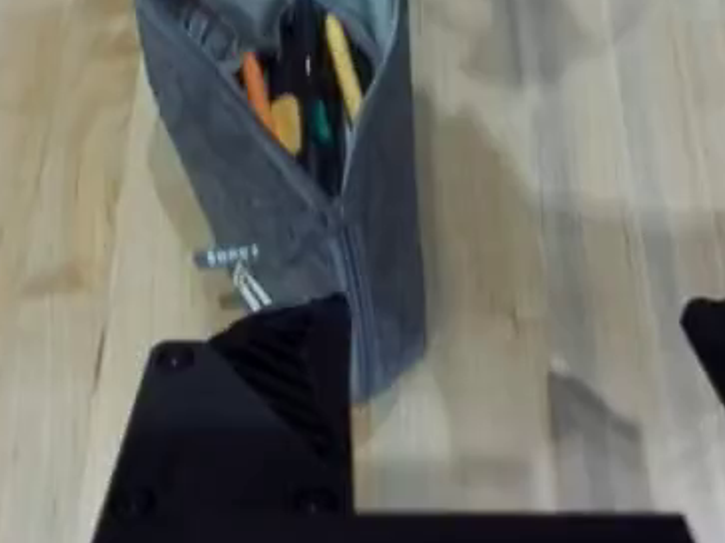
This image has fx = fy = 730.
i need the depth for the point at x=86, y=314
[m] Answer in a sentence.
From the viewpoint of this photo, the point at x=86, y=314 is 0.373 m away.
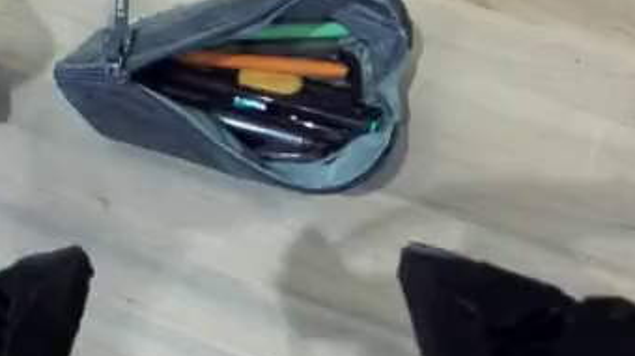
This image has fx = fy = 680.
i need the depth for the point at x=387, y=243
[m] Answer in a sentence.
From the viewpoint of this photo, the point at x=387, y=243 is 0.473 m away.
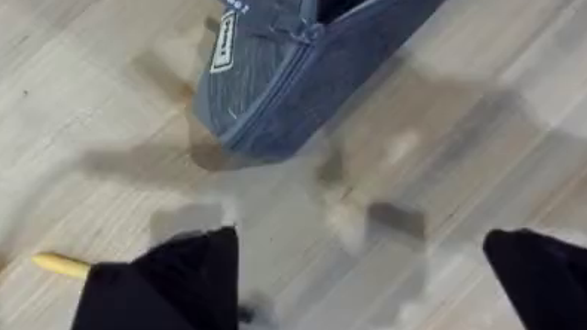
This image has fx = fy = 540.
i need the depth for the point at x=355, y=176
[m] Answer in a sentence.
From the viewpoint of this photo, the point at x=355, y=176 is 0.383 m away.
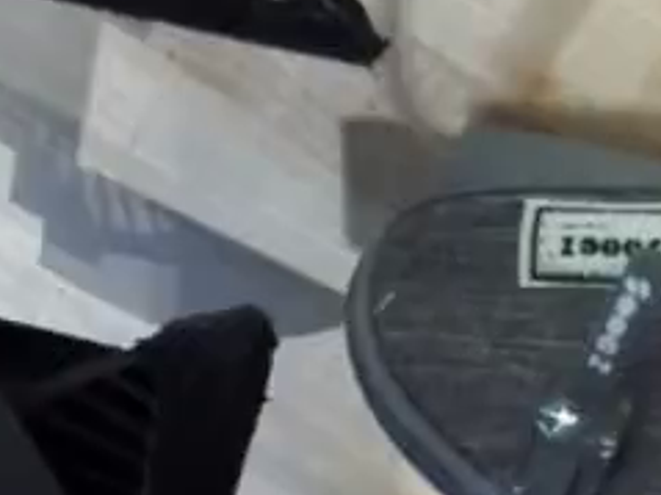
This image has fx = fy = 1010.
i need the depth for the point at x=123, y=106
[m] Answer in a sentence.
From the viewpoint of this photo, the point at x=123, y=106 is 0.294 m away.
